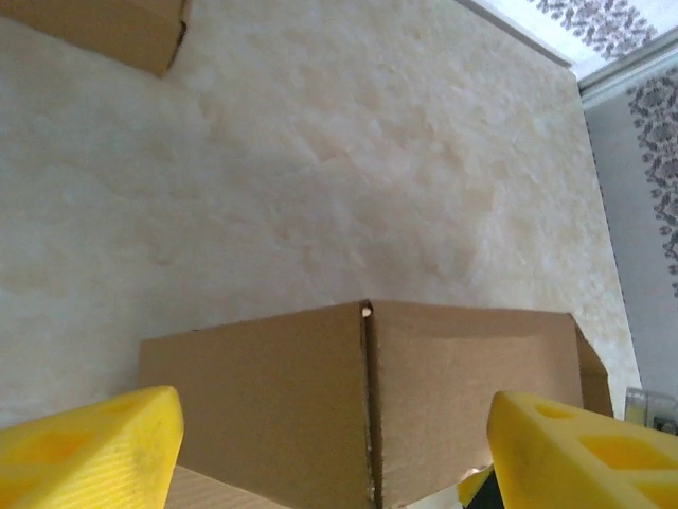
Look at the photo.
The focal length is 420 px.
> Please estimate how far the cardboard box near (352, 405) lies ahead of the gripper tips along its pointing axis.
About 9 millimeters, forward only.
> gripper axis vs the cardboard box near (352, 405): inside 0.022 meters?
Yes.
